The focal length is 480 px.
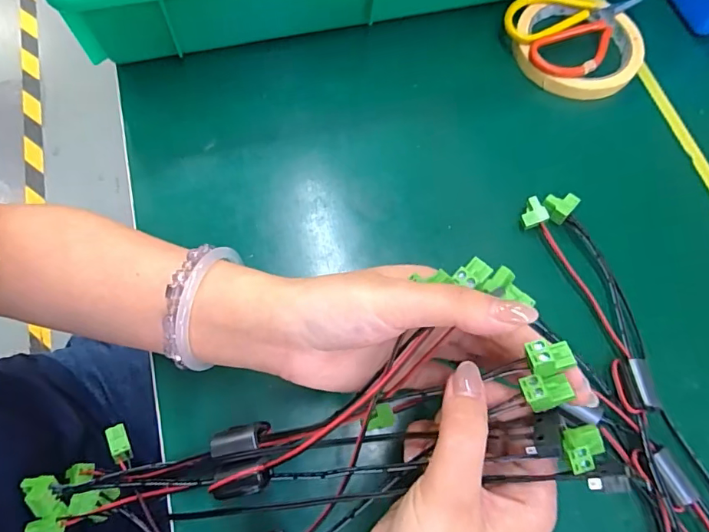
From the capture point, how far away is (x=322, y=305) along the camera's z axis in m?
0.20

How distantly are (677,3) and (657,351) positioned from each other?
0.29 metres

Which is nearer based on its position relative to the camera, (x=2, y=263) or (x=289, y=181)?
(x=2, y=263)

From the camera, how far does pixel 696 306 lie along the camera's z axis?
321mm

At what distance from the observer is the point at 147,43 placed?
339 millimetres

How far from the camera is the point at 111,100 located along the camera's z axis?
4.912 feet

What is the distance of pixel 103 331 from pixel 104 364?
198mm

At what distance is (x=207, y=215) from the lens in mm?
321

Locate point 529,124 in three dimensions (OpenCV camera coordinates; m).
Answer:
(0.128, -0.104, 0.364)

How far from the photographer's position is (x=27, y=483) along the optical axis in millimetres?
257

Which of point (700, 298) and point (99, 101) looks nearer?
point (700, 298)

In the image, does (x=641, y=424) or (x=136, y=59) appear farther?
(x=136, y=59)

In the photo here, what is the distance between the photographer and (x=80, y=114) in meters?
1.47

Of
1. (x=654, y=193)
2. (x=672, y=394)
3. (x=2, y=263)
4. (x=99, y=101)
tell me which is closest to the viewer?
(x=2, y=263)

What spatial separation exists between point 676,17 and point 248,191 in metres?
0.38

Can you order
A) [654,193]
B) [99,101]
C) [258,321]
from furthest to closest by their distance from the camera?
[99,101] > [654,193] > [258,321]

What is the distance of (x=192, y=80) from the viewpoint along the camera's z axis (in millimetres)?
361

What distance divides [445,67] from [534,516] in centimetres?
31.1

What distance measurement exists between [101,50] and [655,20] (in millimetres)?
432

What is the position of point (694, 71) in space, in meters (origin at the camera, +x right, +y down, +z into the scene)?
(0.275, -0.159, 0.411)

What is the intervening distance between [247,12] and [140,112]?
0.11m

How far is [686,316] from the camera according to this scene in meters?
0.32

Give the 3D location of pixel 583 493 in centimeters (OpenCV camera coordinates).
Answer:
(12.4, 12.4, 27.3)
